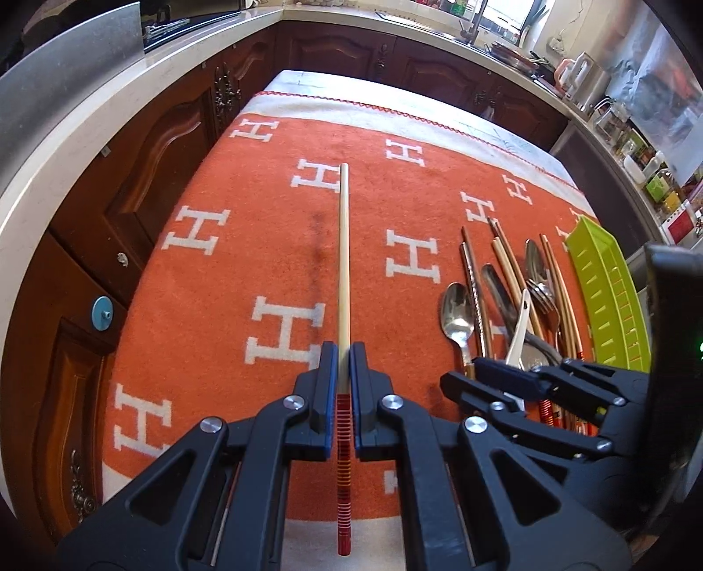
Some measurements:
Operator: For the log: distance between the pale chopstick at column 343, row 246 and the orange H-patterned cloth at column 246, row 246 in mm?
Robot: 80 millimetres
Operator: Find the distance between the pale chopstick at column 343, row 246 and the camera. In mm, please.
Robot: 150 millimetres
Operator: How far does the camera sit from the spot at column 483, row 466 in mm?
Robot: 45 millimetres
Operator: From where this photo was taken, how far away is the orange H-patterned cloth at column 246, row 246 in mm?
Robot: 188 millimetres
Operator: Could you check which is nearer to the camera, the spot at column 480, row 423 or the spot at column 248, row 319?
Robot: The spot at column 480, row 423
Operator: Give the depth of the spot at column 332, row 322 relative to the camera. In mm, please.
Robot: 173 millimetres
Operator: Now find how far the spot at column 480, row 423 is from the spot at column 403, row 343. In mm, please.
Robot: 114 millimetres
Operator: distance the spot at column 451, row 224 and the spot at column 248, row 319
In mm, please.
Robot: 196 millimetres
